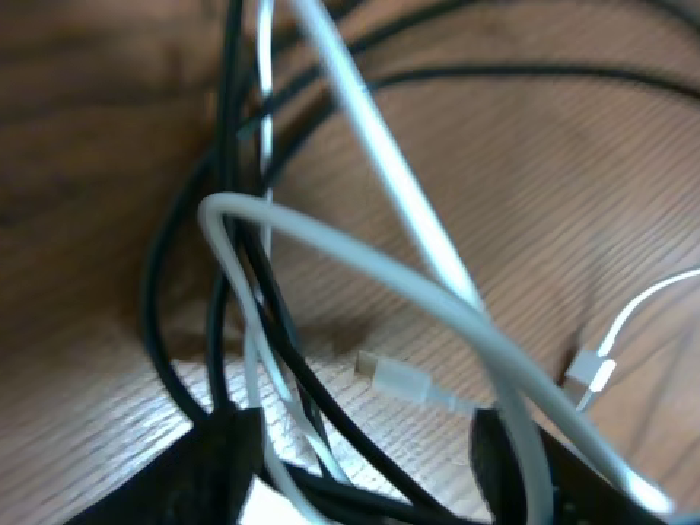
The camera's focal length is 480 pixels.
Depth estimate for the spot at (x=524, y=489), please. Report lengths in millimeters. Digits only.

77

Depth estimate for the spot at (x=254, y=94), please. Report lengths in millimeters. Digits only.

140

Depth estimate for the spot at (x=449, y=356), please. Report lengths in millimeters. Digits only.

172

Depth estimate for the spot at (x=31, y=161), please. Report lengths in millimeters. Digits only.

118

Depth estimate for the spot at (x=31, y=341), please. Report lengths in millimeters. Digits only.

119

